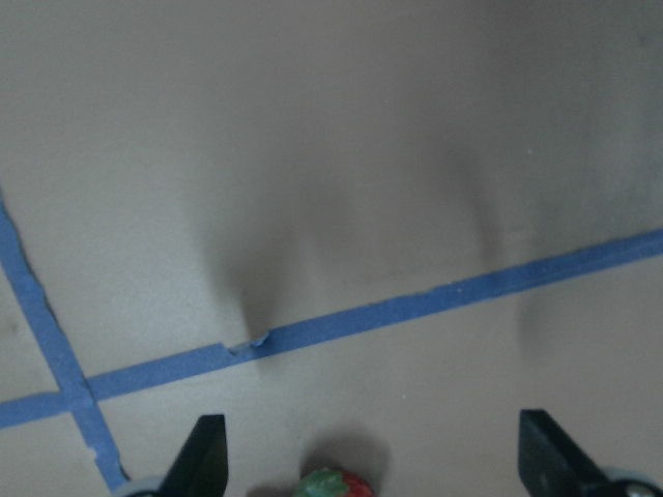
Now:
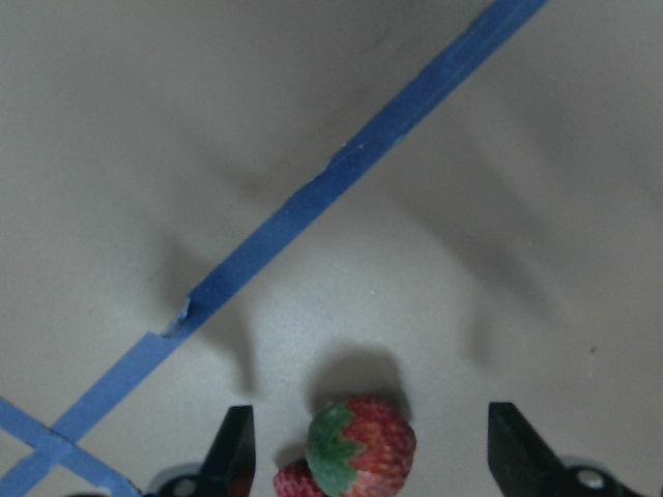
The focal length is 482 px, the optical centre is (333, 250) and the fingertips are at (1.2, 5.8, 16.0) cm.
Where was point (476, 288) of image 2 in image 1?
[477, 430]
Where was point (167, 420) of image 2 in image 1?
[184, 418]
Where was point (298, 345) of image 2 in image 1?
[324, 409]
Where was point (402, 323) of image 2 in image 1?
[411, 431]
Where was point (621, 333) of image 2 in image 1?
out of view
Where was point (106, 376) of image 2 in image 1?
[161, 360]
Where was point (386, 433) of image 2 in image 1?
out of view
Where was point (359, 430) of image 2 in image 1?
out of view
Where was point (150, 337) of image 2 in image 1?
[219, 347]
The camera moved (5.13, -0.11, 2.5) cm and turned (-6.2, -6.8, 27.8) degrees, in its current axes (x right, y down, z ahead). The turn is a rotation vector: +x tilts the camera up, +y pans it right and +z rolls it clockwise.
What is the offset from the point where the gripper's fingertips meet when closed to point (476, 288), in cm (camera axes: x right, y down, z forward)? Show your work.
Match in image 1: (477, 430)
Lens distortion: small
With the camera's turn undone = (477, 430) rotated by (6.2, 6.8, -27.8) degrees = (593, 280)
Shift in x = 593 - 476 = 117 px
Pixels from centre = 593 - 333 = 260 px
Depth = (focal length × move right - pixels from centre × move ahead) / shift = (482 × 5.13 - 260 × 2.5) / 117 = (2472.66 - 650) / 117 = 1822.66 / 117 = 15.6 cm
Right of the camera = (x - centre x) × depth / focal length = (476 - 333) × 15.6 / 482 = 4.6 cm
Down from the camera = (y - centre y) × depth / focal length = (288 - 250) × 15.6 / 482 = 1.2 cm
Offset = (right, down, depth) - fingertips = (4.6, 1.2, 15.6) - (1.2, 5.8, 16.0) = (3.4, -4.6, -0.4) cm
Between the fingers? no
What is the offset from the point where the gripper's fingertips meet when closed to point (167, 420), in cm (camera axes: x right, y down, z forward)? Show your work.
Match in image 1: (184, 418)
Lens distortion: small
With the camera's turn undone = (184, 418) rotated by (6.2, 6.8, -27.8) degrees = (324, 394)
Shift in x = 324 - 167 = 157 px
Pixels from centre = 324 - 333 = -9 px
Depth = (focal length × move right - pixels from centre × move ahead) / shift = (482 × 5.13 - (-9) × 2.5) / 157 = (2472.66 - (-22.5)) / 157 = 2495.16 / 157 = 15.9 cm
Right of the camera = (x - centre x) × depth / focal length = (167 - 333) × 15.9 / 482 = -5.5 cm
Down from the camera = (y - centre y) × depth / focal length = (420 - 250) × 15.9 / 482 = 5.6 cm
Offset = (right, down, depth) - fingertips = (-5.5, 5.6, 15.9) - (1.2, 5.8, 16.0) = (-6.7, -0.2, -0.1) cm
Between the fingers? no
